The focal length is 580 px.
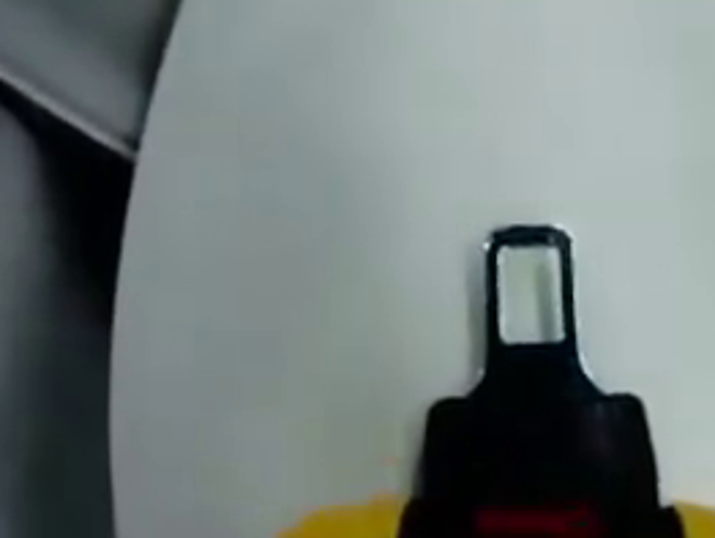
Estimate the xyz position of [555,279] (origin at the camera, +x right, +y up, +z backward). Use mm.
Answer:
(51, -3, -143)

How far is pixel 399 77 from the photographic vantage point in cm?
18.1

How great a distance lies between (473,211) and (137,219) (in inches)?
4.40

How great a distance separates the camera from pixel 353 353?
0.499 feet

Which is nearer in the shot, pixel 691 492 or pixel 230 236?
pixel 691 492

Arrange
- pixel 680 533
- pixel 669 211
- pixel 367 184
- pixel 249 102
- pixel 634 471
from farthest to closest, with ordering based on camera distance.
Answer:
pixel 249 102 → pixel 367 184 → pixel 669 211 → pixel 634 471 → pixel 680 533

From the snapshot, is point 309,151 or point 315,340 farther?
point 309,151

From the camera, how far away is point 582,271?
14.4 cm

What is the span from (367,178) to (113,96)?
111 mm

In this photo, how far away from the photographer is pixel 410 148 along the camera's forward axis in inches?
6.68

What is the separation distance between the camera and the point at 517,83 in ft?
0.557

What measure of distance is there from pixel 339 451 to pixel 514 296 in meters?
0.061

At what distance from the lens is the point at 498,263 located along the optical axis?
14.6cm

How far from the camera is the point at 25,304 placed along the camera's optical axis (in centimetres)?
19.6

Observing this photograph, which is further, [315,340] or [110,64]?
[110,64]

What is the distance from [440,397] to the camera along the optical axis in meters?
0.142

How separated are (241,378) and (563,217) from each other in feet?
0.327

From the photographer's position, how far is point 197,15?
219 millimetres

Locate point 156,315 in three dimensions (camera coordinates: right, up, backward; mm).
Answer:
(-63, -14, -172)

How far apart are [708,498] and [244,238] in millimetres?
147

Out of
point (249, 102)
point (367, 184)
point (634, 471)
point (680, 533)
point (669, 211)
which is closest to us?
point (680, 533)

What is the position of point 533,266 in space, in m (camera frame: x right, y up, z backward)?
(0.046, 0.001, -0.146)

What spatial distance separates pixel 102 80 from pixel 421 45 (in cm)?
12.2
